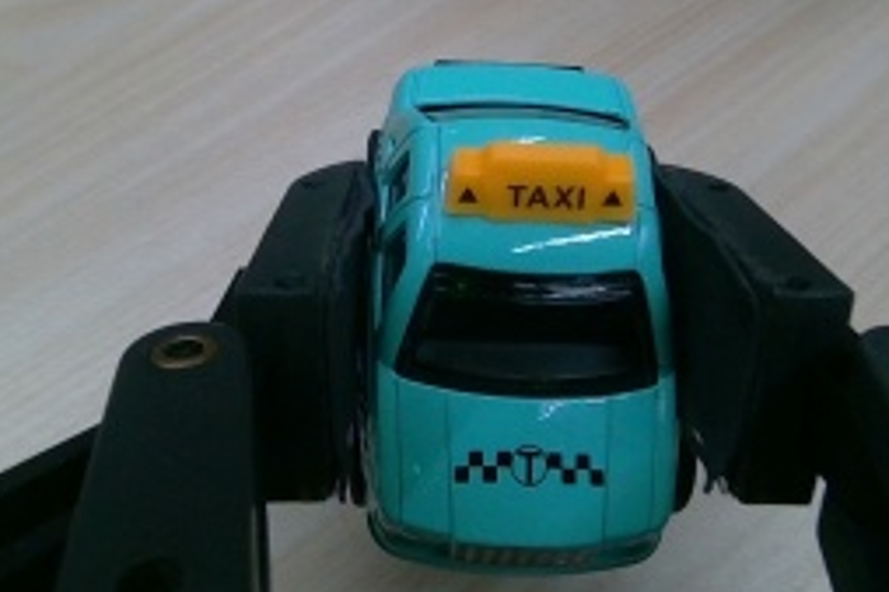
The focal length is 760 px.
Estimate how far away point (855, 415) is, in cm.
6.5
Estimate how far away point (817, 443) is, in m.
0.073
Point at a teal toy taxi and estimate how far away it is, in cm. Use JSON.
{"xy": [523, 453], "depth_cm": 7.8}
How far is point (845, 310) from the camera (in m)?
0.070
